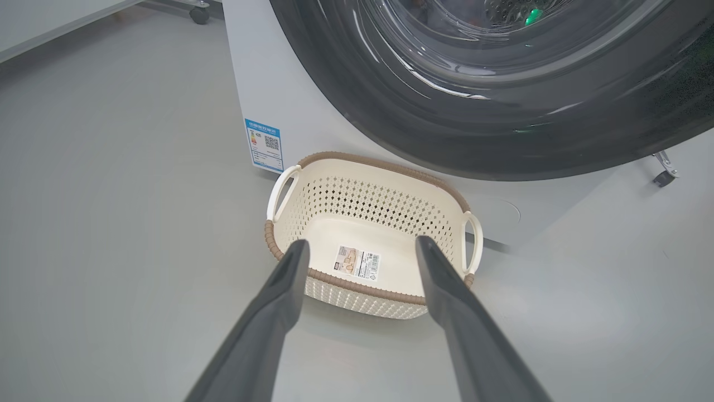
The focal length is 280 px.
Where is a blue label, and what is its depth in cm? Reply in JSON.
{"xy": [264, 144], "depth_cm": 49.2}
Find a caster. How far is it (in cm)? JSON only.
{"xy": [664, 178], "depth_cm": 81.5}
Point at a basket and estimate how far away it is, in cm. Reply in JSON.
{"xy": [367, 196], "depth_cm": 49.3}
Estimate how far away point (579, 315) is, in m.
0.498
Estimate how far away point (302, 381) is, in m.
0.361
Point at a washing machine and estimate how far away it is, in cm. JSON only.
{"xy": [251, 73], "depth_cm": 39.4}
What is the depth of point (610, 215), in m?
0.692
